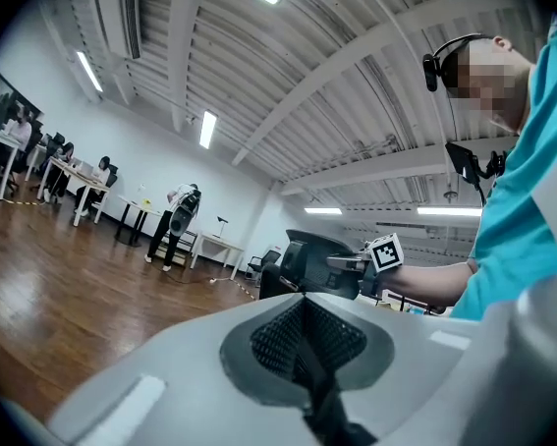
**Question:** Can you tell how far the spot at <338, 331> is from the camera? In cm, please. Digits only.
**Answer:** 6.4

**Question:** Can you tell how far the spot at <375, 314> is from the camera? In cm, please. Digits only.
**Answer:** 6.1

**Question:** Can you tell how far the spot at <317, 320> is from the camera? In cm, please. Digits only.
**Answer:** 7.9

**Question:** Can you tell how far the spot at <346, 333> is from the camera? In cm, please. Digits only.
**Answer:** 6.0

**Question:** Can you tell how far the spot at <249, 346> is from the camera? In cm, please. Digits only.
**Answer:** 5.1

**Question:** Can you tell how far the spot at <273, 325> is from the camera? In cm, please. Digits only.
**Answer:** 6.6

